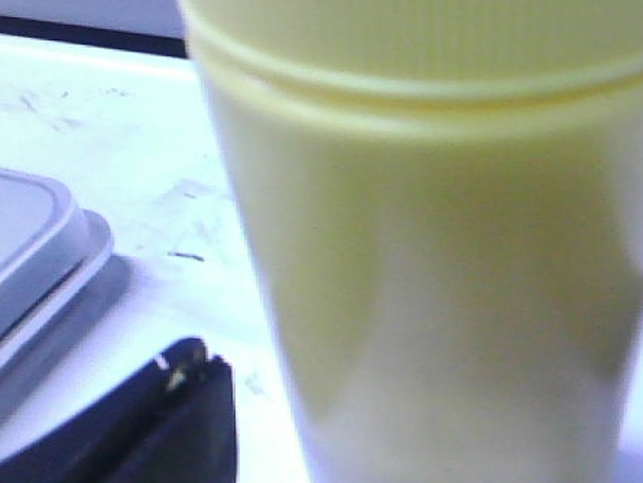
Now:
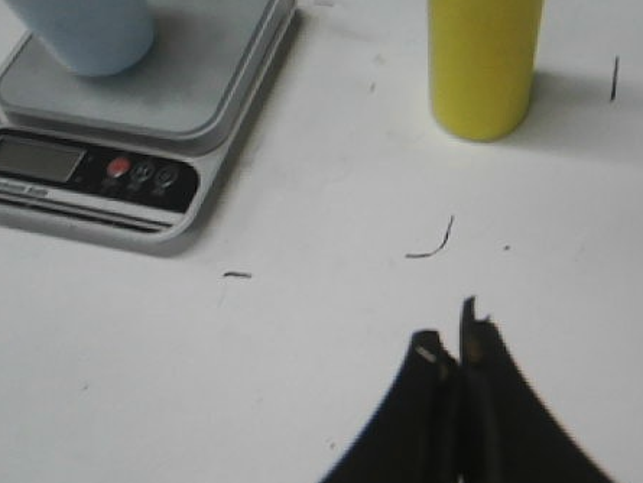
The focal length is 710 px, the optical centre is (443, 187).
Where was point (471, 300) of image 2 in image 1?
out of view
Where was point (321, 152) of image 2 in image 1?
out of view
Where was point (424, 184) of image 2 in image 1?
out of view
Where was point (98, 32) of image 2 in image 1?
out of view
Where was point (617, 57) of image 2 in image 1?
out of view
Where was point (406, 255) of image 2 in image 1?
out of view
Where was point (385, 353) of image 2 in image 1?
out of view
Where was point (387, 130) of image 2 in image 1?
out of view
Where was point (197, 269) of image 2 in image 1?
out of view
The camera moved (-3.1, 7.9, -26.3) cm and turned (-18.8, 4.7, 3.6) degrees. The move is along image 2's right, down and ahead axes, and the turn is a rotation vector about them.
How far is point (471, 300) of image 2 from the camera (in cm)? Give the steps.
In image 1: out of view, so can't triangulate
Estimated depth ~ 38.1 cm
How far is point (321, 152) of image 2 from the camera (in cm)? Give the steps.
In image 1: out of view, so can't triangulate
Estimated depth ~ 43.5 cm
